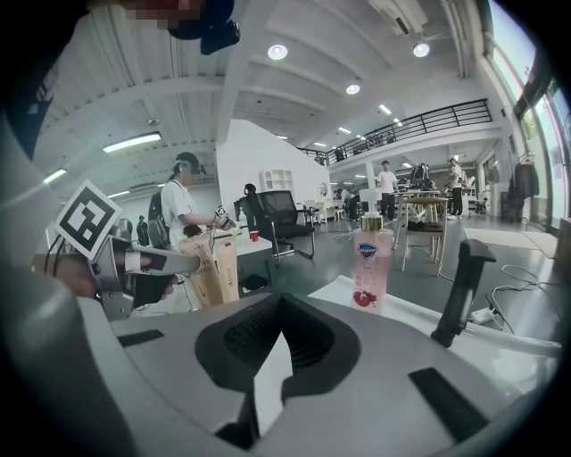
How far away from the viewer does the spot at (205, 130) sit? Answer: 222.4 cm
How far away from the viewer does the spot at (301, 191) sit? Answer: 422.5 cm
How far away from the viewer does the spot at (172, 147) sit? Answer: 236.1 cm
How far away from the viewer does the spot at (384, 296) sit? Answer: 20.9 cm
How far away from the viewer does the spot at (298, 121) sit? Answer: 610.1 cm
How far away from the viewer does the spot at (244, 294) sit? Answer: 94.2 cm
